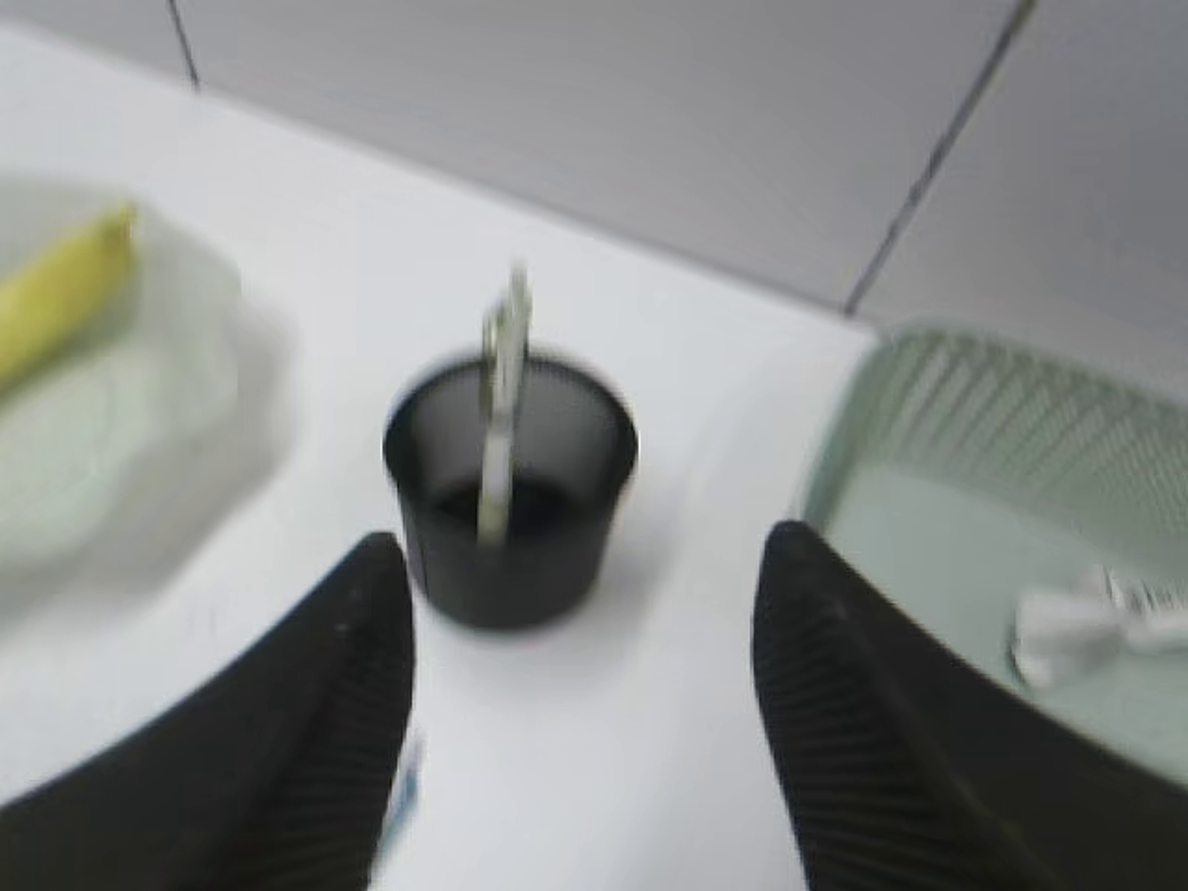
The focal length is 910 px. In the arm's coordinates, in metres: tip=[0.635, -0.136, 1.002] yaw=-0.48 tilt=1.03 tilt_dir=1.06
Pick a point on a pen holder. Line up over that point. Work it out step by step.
Pen holder: at (576, 431)
Going straight down, the gripper lands at: (554, 869)
Gap right in the picture ≈ 0.007 m
Gap up in the picture ≈ 0.137 m
Picture right, in the arm's axes = (cos(yaw), sin(yaw)) = (cos(-0.48), sin(-0.48)) = (0.887, -0.462)
Picture up, in the arm's axes = (-sin(yaw), cos(yaw)) = (0.462, 0.887)
Move = gap right × picture right + gap up × picture up = 0.007 × (0.887, -0.462) + 0.137 × (0.462, 0.887) = (0.070, 0.118) m
New position = tip + move = (0.635, -0.136) + (0.070, 0.118) = (0.705, -0.018) m
Length of the move = √(0.070² + 0.118²) = 0.137 m
Lined up to begin with (within 0.02 m)? 0.137 ≥ 0.02, so no
